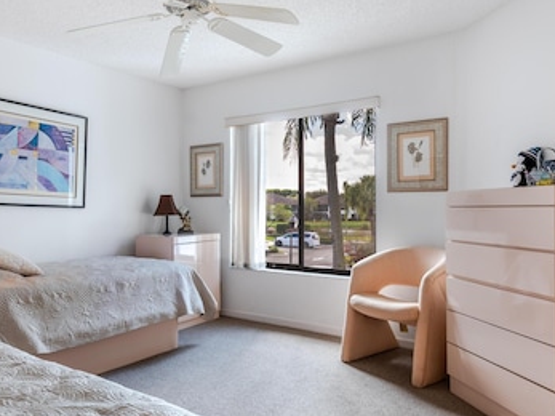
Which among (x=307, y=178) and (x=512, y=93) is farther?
(x=307, y=178)

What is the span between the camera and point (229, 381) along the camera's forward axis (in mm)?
2985

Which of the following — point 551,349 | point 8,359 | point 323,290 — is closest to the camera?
point 8,359

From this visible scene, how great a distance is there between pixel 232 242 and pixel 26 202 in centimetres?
211

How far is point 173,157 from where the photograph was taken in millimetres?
5061

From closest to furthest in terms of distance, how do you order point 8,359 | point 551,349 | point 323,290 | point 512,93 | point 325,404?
point 8,359
point 551,349
point 325,404
point 512,93
point 323,290

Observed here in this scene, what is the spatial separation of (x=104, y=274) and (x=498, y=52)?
3126 mm

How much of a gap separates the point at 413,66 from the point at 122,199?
9.36ft

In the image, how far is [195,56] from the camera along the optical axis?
404 cm

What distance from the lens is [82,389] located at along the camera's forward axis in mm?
1206

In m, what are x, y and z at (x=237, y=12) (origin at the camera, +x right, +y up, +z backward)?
(-0.22, 0.97, -2.35)

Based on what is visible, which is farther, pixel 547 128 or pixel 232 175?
pixel 232 175

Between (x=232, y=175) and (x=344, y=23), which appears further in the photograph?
(x=232, y=175)

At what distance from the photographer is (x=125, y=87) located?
4472 millimetres

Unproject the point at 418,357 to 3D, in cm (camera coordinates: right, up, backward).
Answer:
(88, -98, -310)

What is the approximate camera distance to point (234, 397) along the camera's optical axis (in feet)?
8.95

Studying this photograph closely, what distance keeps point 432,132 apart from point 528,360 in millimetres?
2039

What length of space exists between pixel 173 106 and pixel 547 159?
11.6 feet

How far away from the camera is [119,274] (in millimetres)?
3166

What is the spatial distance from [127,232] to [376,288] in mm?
2423

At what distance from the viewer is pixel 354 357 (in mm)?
3579

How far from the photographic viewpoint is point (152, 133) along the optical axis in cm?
478

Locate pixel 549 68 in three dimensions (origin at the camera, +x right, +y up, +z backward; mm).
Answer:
(1567, 814, -3078)
